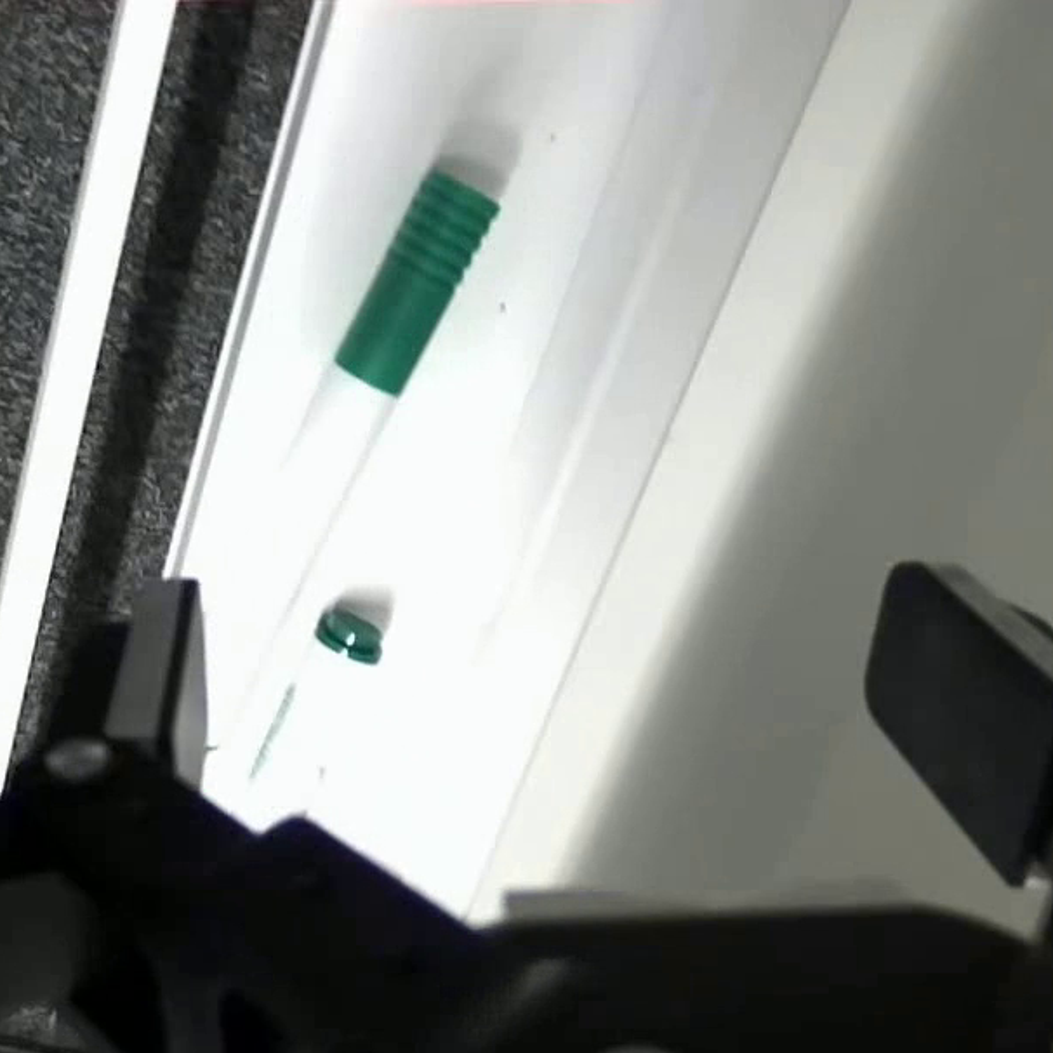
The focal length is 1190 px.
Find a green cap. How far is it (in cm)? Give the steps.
Position in the image: (449, 214)
Edges: (363, 379), (466, 184)
Apparent size = √((466 − 363)² + (379 − 184)²) = 221 px
Physical size ≈ 4.4 cm
Distance = focal length × physical size ÷ apparent size = 1190 × 4.4 ÷ 221 = 23.7 cm
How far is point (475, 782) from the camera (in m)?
0.30
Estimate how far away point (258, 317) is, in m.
0.24
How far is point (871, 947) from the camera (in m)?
0.09
